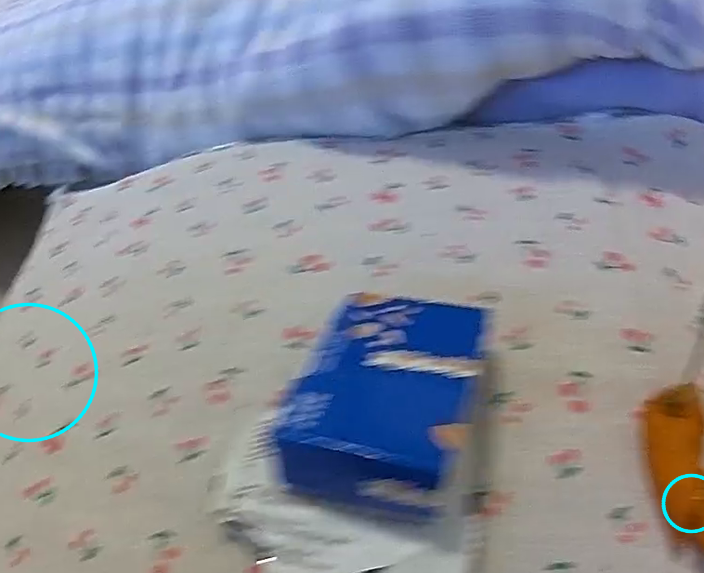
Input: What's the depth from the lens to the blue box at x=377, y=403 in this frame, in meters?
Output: That's 0.178 m.
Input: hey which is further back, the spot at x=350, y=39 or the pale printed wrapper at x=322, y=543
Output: The spot at x=350, y=39 is more distant.
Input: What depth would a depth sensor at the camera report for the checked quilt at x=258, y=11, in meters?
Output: Close to 0.382 m.
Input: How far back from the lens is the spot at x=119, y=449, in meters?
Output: Its depth is about 0.232 m.
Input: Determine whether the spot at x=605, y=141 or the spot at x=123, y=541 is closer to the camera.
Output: I'd say the spot at x=123, y=541.
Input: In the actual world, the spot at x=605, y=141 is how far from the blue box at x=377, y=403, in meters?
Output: They're about 0.247 m apart.
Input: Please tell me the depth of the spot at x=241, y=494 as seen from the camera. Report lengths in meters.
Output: 0.185 m, roughly.
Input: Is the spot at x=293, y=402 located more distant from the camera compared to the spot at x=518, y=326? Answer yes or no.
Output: No.
